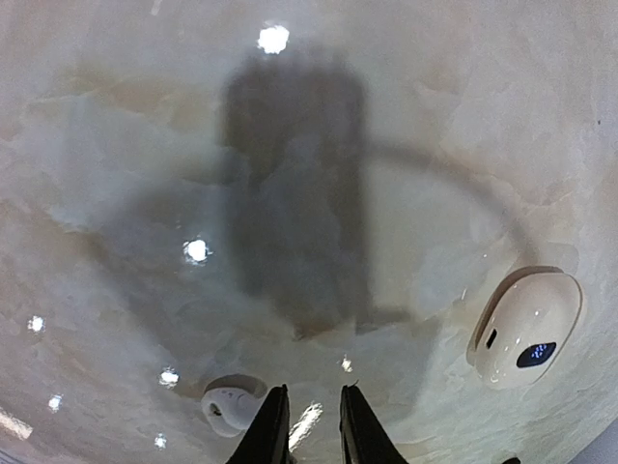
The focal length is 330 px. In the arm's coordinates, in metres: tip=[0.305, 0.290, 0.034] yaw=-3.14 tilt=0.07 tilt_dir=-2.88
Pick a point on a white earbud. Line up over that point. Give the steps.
White earbud: pixel (227, 406)
Spot straight below the gripper: (309, 350)
Offset right in the picture ≈ -0.033 m
Offset up in the picture ≈ -0.022 m
Picture right, in the arm's axes = (cos(yaw), sin(yaw)) = (cos(-3.14), sin(-3.14)) = (-1.000, -0.002)
Picture up, in the arm's axes = (-sin(yaw), cos(yaw)) = (0.002, -1.000)
Move = offset right * picture right + offset up * picture up = -0.033 * (-1.000, -0.002) + (-0.022) * (0.002, -1.000) = (0.033, 0.022) m
Target = tip + move = (0.305, 0.290) + (0.033, 0.022) = (0.338, 0.312) m
Length of the move = sqrt(0.033^2 + 0.022^2) = 0.040 m
Lined up before moving (within 0.02 m)? 0.040 >= 0.02, so no
